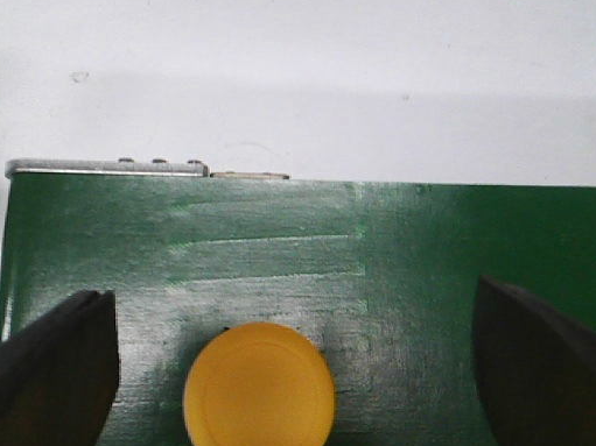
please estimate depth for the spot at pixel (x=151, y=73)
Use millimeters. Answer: 310
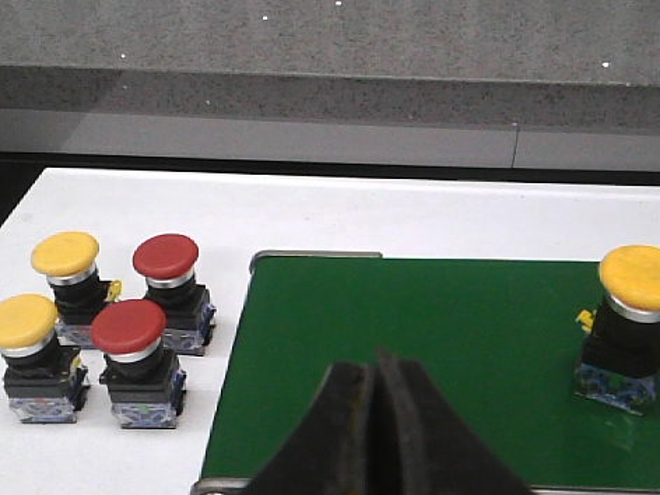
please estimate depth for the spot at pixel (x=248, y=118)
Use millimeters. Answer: 580
